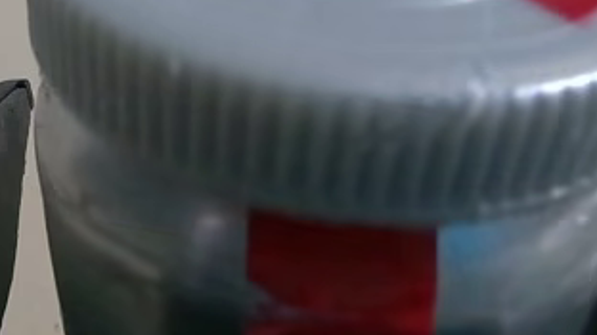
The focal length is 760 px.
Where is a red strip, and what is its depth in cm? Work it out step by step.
Pixel: (351, 288)
Endpoints: (259, 286), (435, 294)
Size in the image = sqrt((435 - 259)^2 + (294 - 286)^2) = 176 px
Physical size ≈ 1.5 cm
Distance from the camera = focal length * physical size / size in the image = 760 * 1.5 / 176 = 6.5 cm
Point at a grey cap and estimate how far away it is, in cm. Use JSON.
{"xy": [385, 85], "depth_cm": 5.6}
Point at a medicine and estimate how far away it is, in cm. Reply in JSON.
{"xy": [410, 200], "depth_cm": 6.0}
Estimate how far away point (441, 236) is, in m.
0.064
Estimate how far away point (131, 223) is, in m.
0.070
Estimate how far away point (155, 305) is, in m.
0.070
